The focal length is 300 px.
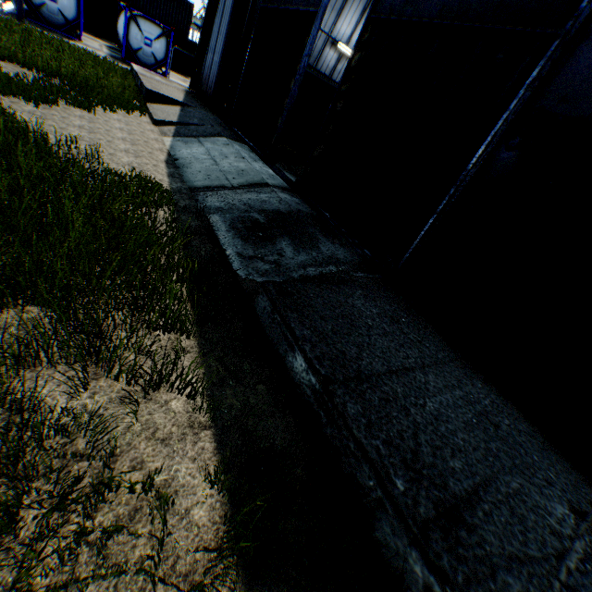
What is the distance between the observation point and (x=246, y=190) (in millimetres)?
8047

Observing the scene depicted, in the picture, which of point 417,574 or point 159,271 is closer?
point 417,574

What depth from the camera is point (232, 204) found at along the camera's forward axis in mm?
7312

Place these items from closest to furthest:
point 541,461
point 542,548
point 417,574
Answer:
point 417,574
point 542,548
point 541,461

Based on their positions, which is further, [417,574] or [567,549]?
[567,549]

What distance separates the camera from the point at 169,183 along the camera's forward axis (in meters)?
7.42

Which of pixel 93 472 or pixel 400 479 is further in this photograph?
pixel 400 479

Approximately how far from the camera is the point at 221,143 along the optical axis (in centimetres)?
1065

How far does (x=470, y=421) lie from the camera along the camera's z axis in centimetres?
365

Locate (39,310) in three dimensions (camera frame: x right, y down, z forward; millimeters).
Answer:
(-2808, 157, 3238)

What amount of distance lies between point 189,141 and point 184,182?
351 cm

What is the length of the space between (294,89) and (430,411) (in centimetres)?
1010

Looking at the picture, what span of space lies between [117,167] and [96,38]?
2829 centimetres

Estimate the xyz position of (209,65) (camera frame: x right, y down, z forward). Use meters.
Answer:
(-4.81, -12.84, 16.47)

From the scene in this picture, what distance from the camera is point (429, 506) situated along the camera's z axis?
2.51 metres

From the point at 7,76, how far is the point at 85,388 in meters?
10.7

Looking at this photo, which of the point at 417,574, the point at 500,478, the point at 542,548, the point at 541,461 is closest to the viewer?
the point at 417,574

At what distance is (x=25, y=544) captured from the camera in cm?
176

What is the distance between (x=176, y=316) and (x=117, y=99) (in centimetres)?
1170

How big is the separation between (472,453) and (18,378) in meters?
4.53

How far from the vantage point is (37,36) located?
1338 centimetres

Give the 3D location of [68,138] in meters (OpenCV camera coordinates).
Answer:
(-5.45, -3.79, 7.11)

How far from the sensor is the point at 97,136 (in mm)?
7949
